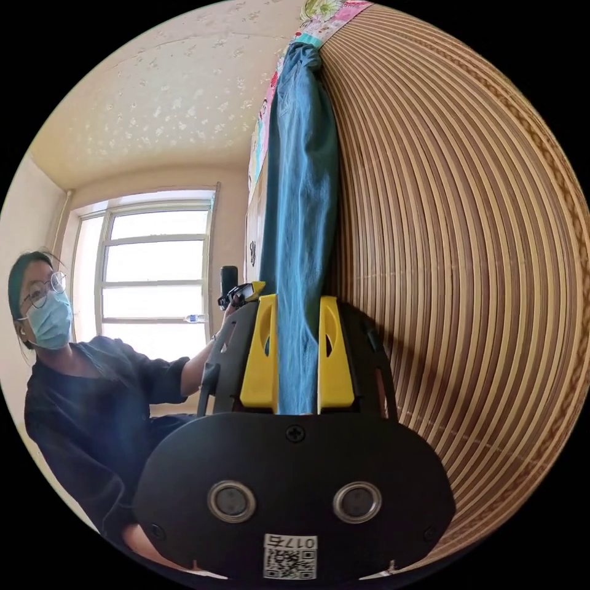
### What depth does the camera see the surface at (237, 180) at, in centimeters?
Approx. 143.1cm

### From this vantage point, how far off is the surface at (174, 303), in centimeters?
Approx. 154.5cm

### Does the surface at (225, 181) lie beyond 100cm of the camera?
Yes

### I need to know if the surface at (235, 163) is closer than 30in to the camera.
No

